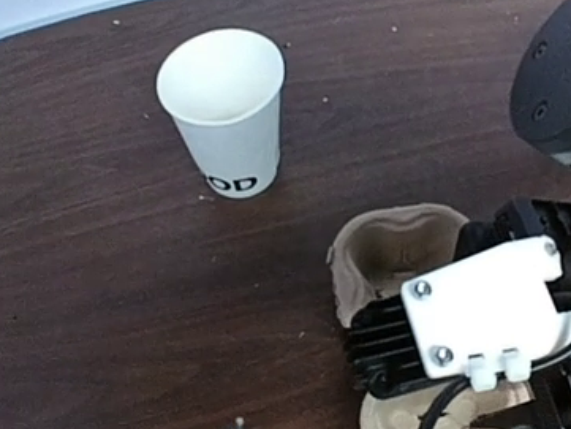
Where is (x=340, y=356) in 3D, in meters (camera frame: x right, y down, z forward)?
(0.037, 0.099, 0.360)

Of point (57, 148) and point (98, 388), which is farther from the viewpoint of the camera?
point (57, 148)

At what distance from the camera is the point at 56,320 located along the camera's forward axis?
38.7 centimetres

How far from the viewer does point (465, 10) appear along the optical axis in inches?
20.95

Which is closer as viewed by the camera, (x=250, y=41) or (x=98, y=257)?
(x=250, y=41)

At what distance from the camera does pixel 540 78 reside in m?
0.144

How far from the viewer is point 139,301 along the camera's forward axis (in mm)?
391

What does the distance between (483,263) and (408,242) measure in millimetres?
179

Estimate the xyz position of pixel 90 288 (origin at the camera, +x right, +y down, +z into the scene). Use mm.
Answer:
(-153, 59, 399)

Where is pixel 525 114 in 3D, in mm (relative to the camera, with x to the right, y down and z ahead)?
(71, -29, 144)

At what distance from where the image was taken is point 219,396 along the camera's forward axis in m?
0.352

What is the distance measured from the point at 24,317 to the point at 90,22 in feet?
1.136

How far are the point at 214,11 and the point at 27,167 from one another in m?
0.258

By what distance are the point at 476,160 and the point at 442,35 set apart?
161mm

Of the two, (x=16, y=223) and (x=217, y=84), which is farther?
(x=16, y=223)

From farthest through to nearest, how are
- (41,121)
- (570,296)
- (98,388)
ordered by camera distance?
(41,121)
(98,388)
(570,296)

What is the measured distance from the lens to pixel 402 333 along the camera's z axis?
18.3cm

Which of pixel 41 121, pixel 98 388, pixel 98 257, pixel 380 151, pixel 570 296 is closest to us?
pixel 570 296

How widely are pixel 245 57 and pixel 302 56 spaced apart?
0.502ft

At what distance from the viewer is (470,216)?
1.328 ft

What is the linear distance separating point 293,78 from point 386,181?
0.471ft

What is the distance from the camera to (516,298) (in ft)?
0.599

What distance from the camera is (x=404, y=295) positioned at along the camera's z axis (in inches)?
7.26
